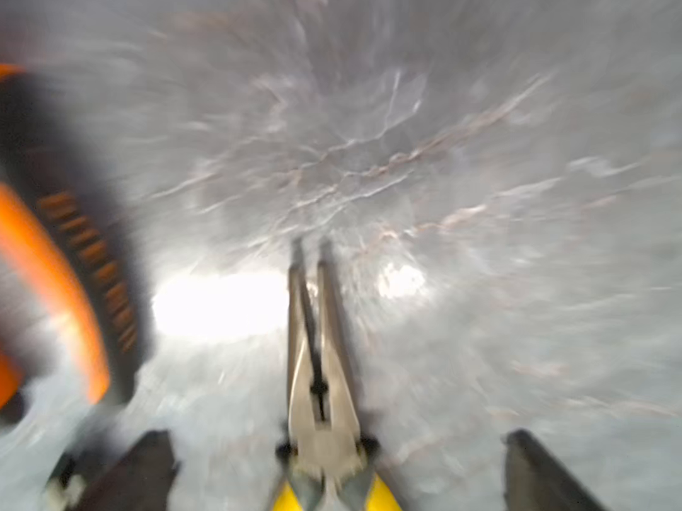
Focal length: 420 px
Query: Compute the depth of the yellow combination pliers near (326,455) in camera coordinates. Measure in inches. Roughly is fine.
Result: ~6 inches
